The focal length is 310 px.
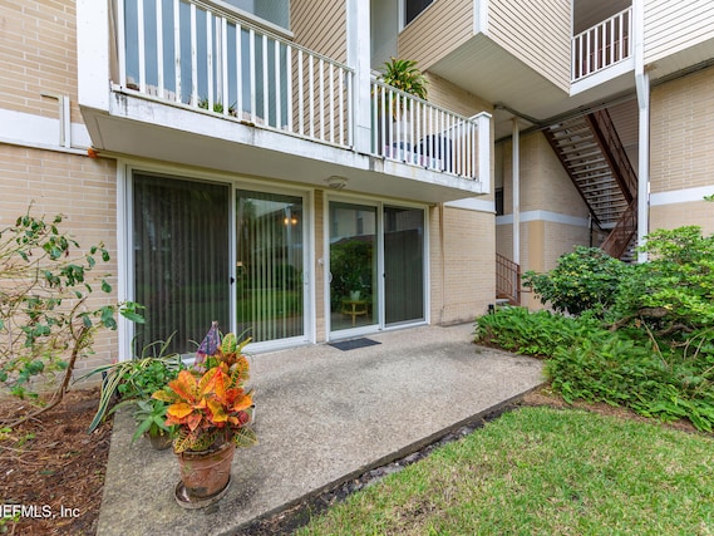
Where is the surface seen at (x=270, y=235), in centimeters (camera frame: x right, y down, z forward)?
(-127, -47, 447)

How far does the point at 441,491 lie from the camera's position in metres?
1.91

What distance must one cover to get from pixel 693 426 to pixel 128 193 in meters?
5.84

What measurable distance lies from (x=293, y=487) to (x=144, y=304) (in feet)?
9.21

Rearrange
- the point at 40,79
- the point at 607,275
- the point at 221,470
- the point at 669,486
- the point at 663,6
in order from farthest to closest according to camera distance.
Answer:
the point at 663,6, the point at 607,275, the point at 40,79, the point at 669,486, the point at 221,470

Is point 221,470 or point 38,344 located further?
point 38,344

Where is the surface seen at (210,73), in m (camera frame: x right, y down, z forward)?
(-1.42, -1.87, 2.93)

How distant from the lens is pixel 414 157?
4.70m

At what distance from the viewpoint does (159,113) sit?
260 cm

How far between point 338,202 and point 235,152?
6.85ft

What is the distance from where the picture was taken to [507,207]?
968 cm

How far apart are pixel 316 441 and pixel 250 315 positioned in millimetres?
2384

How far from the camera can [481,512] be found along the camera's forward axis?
5.75 ft

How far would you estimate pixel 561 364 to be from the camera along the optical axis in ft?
11.6

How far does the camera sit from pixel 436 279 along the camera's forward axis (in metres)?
6.41

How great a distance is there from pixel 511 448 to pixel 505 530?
0.78m

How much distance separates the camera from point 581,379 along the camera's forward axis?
332cm

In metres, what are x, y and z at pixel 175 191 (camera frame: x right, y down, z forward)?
(-2.22, -0.93, 3.68)

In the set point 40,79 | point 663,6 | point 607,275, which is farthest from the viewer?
point 663,6

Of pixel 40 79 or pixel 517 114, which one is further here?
pixel 517 114

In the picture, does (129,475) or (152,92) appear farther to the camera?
(152,92)

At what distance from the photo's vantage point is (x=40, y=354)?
1.98 meters

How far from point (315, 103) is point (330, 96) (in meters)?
1.26
